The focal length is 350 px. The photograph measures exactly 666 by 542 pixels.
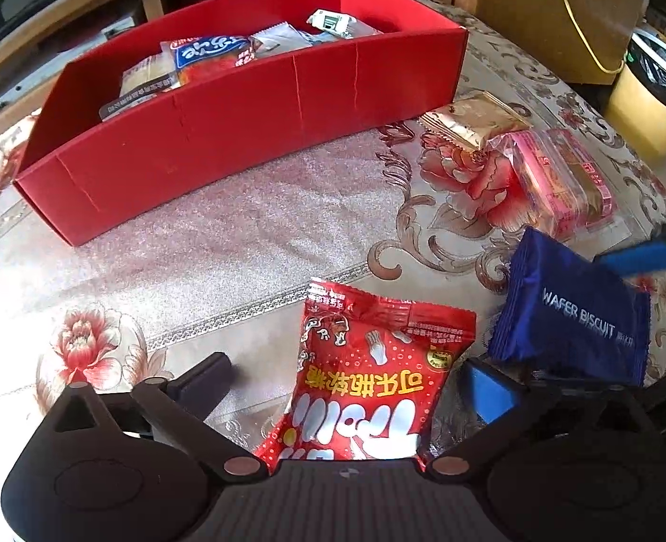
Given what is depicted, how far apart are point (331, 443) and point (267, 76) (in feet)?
0.556

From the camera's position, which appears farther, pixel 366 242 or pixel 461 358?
pixel 366 242

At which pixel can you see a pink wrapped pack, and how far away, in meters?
(558,183), 0.167 meters

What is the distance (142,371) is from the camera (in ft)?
0.486

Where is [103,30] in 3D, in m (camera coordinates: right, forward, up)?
(-0.263, 0.265, 0.272)

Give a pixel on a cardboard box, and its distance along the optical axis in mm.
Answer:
[553,17], 362 mm

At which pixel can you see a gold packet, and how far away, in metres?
[473,119], 0.209 metres

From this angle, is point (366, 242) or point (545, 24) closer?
point (366, 242)

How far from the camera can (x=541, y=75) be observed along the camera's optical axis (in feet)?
0.853

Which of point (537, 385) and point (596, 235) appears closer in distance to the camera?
point (537, 385)

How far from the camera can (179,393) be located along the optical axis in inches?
3.76

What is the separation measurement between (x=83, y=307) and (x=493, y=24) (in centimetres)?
56.2

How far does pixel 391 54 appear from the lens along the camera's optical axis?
0.173m

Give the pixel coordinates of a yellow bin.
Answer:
[653,107]

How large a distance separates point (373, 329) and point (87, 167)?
166 millimetres

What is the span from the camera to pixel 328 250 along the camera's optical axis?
0.177 meters

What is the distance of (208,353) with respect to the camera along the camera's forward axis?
0.153 meters

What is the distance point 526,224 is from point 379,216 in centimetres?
8.7

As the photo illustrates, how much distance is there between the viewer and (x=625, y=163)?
8.19 inches

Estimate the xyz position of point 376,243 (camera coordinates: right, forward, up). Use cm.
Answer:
(2.2, 17.8, 1.4)

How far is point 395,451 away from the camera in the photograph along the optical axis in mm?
116

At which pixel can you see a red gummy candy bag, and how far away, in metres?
(373, 377), 0.130 metres

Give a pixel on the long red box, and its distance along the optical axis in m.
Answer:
(255, 116), 0.177 m
